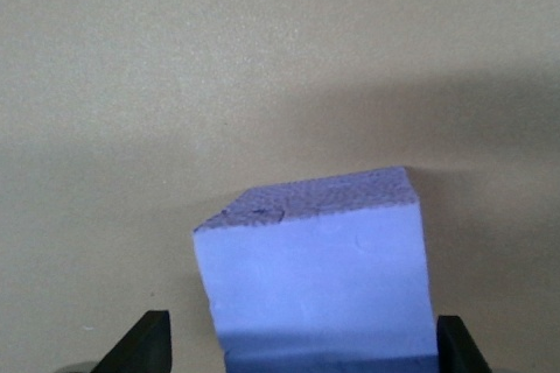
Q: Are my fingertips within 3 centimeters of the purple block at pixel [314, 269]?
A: No.
